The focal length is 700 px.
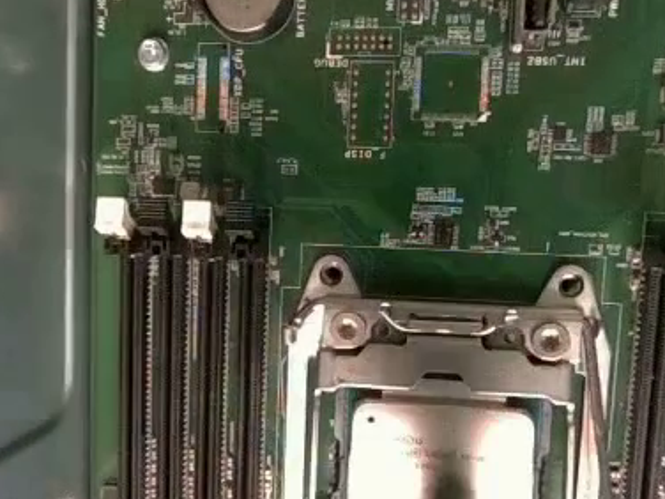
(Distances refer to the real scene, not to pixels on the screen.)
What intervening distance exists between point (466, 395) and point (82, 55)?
0.123m

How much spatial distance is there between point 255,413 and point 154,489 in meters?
0.034

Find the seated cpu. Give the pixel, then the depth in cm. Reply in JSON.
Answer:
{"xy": [451, 455], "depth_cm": 16.0}

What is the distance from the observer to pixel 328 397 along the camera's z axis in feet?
0.553

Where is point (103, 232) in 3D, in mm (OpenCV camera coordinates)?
(-52, -4, 158)

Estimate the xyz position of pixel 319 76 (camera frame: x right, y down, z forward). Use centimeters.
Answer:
(-0.3, -4.0, 16.8)

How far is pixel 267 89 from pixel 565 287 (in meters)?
0.084

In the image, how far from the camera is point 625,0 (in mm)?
160

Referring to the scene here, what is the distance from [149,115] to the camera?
0.173 meters

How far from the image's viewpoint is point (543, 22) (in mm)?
150

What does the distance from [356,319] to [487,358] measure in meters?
0.031

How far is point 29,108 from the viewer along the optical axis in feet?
0.497

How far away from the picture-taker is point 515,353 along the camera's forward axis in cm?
15.8

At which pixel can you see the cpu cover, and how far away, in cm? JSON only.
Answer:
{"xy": [448, 376], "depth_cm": 16.0}

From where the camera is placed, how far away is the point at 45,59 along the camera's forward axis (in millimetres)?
157

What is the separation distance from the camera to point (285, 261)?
170mm
